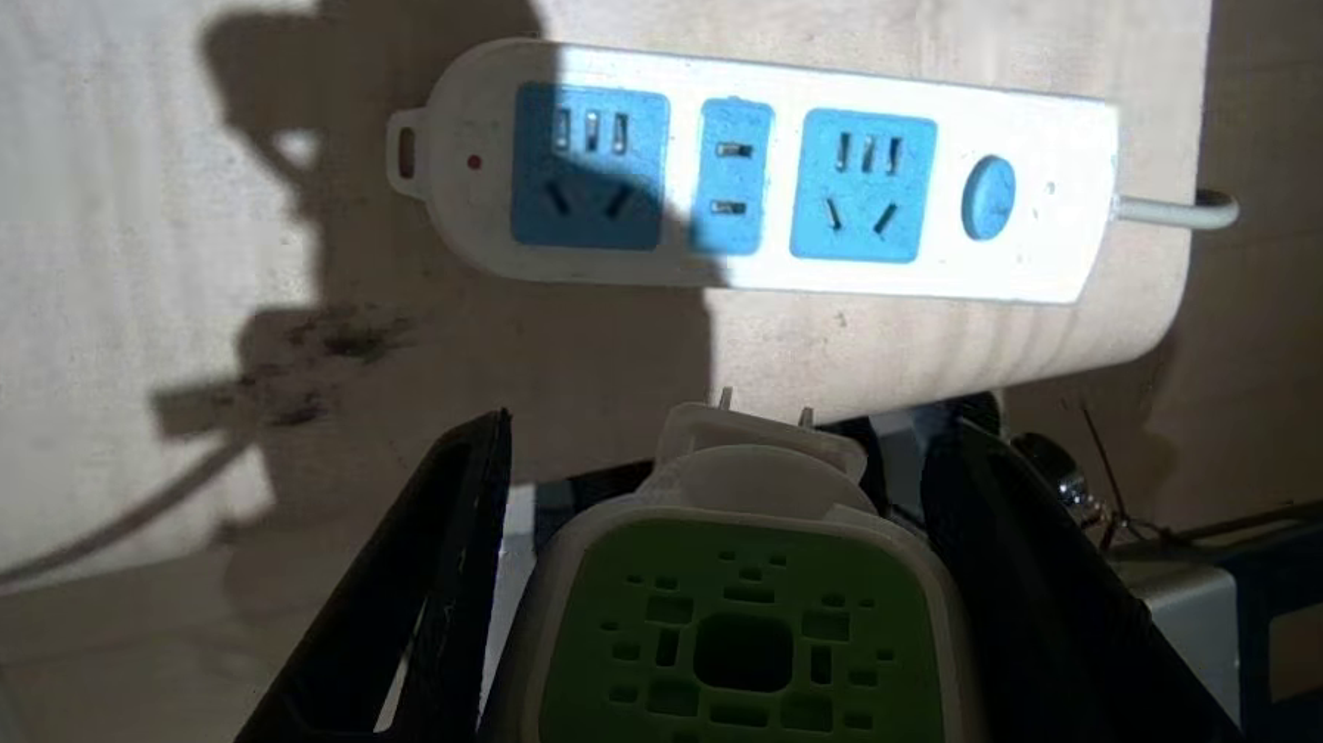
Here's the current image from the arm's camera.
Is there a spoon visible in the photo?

No, there is no spoon visible in the photo.

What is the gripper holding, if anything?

A green and white plug-in device

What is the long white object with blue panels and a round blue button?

A power strip

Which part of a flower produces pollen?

Pollen is produced by the anther, which is part of the stamen.

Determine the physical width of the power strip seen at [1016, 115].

51mm.

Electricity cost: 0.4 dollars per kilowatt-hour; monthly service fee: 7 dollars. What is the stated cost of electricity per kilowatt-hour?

0.4 dollars per kilowatt-hour

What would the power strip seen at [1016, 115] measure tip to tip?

185mm.

